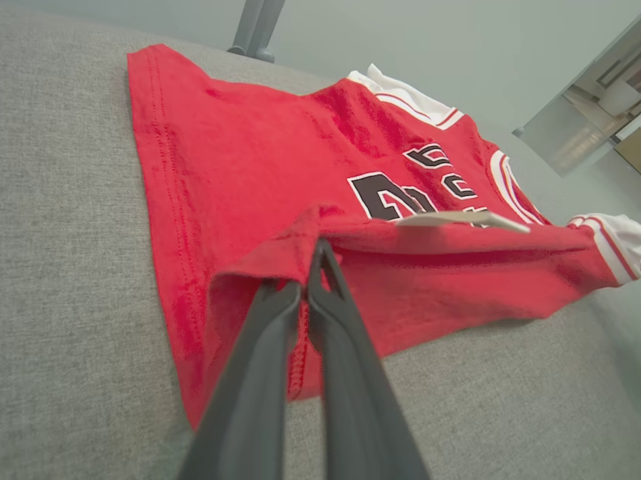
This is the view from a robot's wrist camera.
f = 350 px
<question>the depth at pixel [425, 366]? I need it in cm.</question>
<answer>Approximately 19.7 cm.</answer>
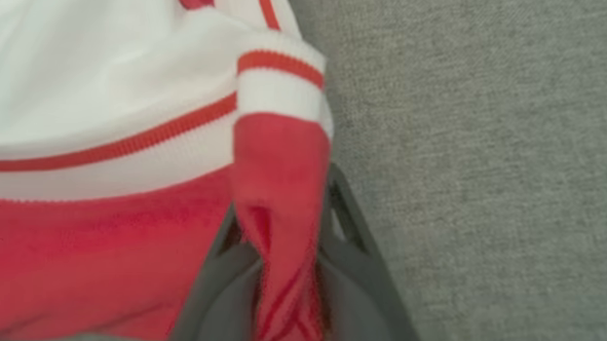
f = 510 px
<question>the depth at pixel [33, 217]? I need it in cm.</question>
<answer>Approximately 13.0 cm.</answer>
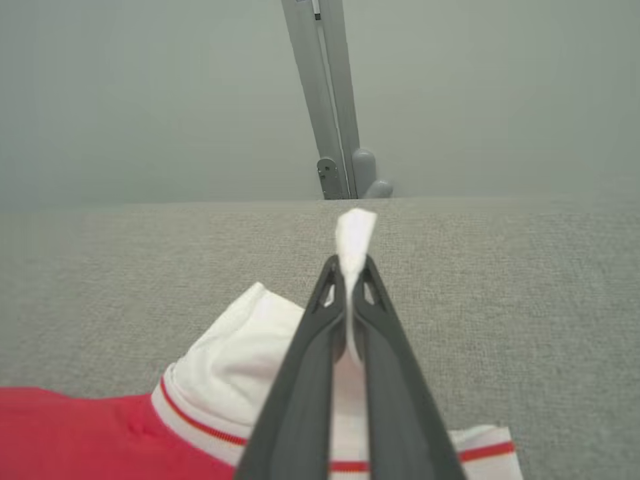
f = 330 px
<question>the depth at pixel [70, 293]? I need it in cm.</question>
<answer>Approximately 25.3 cm.</answer>
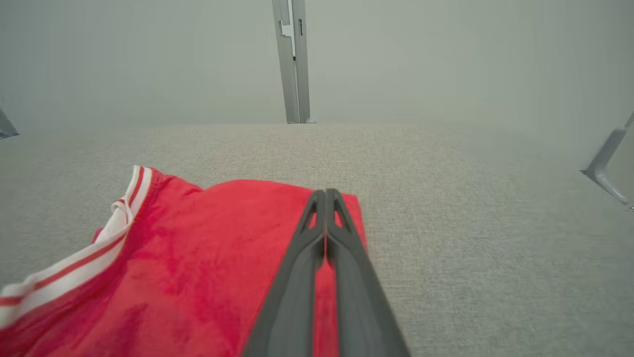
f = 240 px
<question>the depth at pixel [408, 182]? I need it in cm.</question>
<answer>Approximately 27.1 cm.</answer>
